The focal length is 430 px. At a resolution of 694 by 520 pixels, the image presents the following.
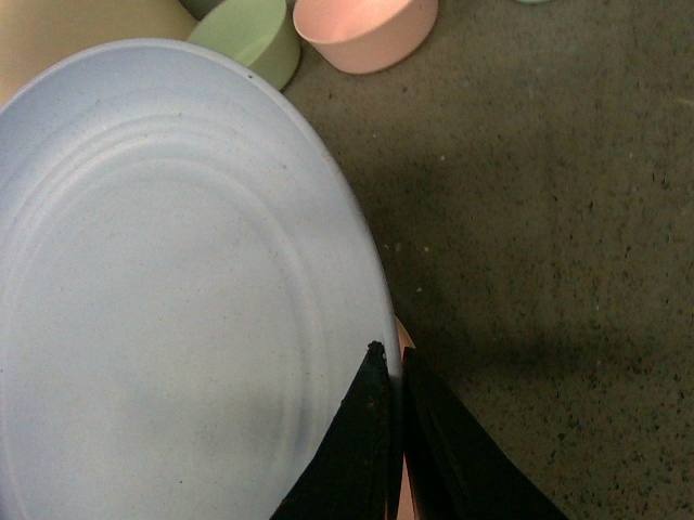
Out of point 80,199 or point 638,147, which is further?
point 638,147

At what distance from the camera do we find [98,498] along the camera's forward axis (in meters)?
0.147

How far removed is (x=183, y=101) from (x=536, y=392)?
0.617 feet

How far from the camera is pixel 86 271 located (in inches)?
6.28

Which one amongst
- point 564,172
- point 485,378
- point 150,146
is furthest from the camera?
point 564,172

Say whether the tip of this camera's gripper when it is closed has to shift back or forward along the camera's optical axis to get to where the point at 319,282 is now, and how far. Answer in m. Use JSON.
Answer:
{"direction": "forward", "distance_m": 0.020}

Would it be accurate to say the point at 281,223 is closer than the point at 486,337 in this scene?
Yes

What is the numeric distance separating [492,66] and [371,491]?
292 mm

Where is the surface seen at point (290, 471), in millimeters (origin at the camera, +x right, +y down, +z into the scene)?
(-16, 58, 120)

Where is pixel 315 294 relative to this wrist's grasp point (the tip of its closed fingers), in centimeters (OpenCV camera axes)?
(-1.7, -1.4, 2.1)

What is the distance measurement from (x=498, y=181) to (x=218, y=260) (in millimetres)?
176

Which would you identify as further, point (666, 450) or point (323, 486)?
point (666, 450)

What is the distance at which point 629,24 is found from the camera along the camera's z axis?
0.251 meters

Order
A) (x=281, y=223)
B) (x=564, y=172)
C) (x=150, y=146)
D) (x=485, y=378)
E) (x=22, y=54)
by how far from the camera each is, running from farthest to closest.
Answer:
(x=22, y=54) > (x=564, y=172) > (x=485, y=378) > (x=150, y=146) > (x=281, y=223)

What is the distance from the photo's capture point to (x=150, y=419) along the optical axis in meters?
0.140

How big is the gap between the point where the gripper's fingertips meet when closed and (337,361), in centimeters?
1.9

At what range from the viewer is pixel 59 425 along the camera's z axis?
0.517ft

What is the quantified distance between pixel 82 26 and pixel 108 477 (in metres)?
0.341

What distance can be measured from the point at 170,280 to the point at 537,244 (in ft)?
0.582

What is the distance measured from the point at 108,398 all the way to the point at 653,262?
0.232 meters

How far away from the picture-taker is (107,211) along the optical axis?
159 millimetres

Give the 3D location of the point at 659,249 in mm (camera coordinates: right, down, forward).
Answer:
(143, -7, 196)

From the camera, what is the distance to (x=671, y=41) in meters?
0.235

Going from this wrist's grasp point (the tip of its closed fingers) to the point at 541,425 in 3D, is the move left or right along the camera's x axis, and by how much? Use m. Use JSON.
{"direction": "right", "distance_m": 0.079}

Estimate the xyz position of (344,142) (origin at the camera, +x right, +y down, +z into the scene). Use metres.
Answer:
(-0.002, -0.090, 0.317)

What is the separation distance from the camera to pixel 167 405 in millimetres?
138

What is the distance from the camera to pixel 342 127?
0.325 metres
